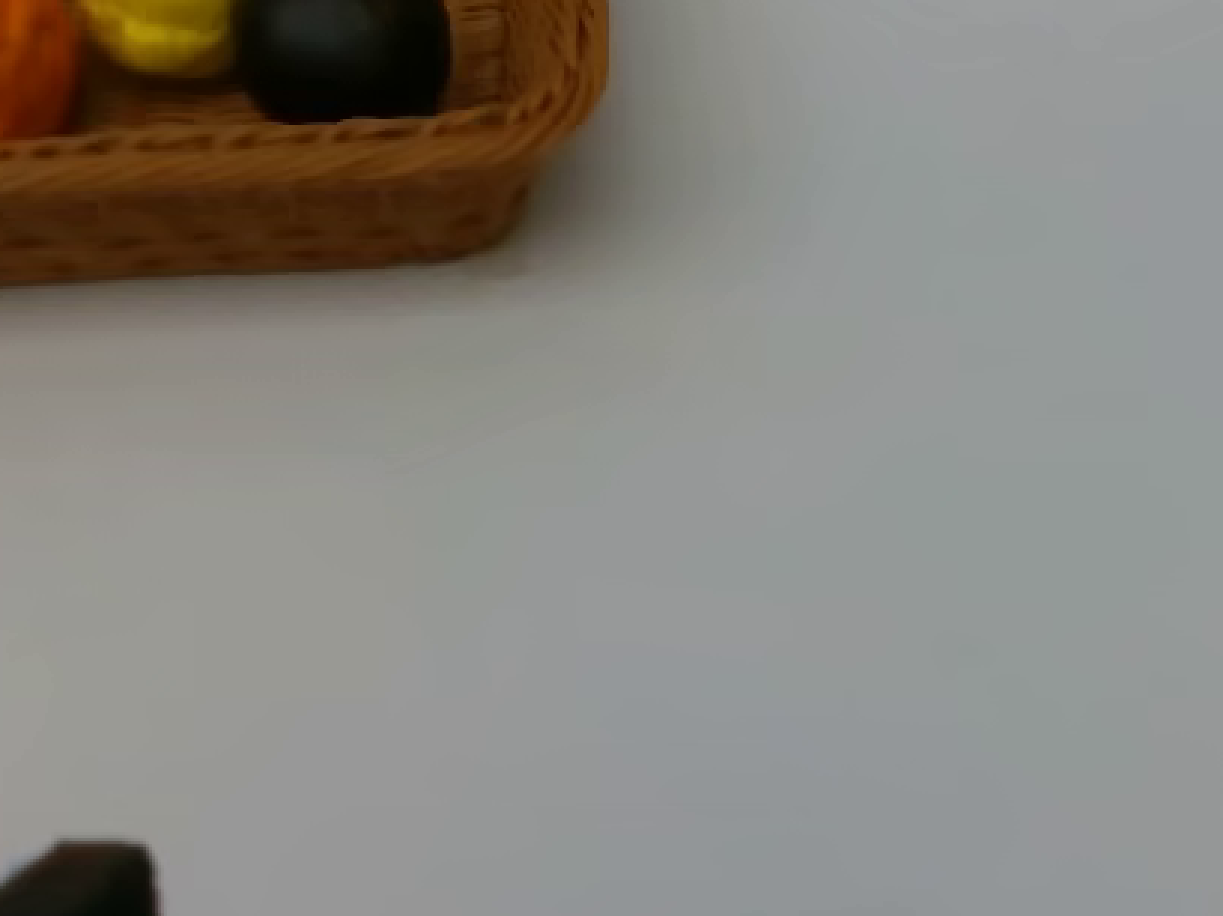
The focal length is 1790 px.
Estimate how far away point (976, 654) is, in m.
0.437
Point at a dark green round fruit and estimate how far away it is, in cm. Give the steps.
Position in the image: (338, 19)
Endpoints: (233, 30), (444, 15)
Size in the image = sqrt((444 - 233)**2 + (30 - 15)**2) = 212 px
Physical size ~ 6.0 cm
Depth = focal length * physical size / size in the image = 1790 * 6.0 / 212 = 50.7 cm
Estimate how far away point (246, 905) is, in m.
0.395
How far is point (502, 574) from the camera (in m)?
0.455
